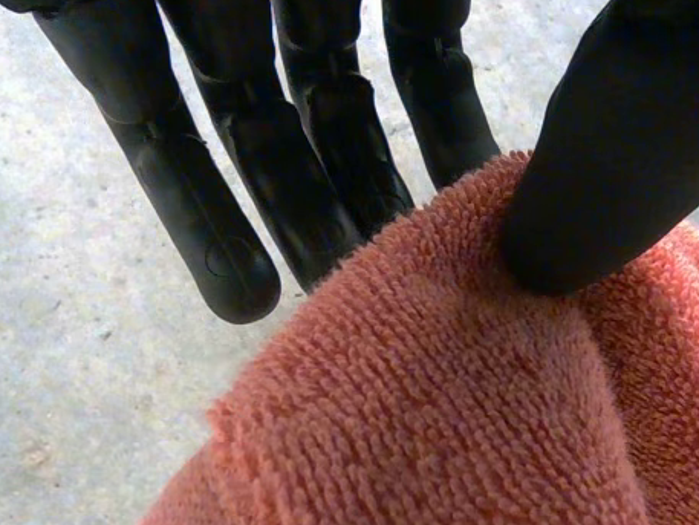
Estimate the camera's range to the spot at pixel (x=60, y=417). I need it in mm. ~645 mm
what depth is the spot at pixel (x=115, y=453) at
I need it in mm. ~647 mm
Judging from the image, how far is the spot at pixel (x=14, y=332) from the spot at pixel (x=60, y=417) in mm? ~101 mm
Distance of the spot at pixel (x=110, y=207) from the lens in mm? ~718 mm
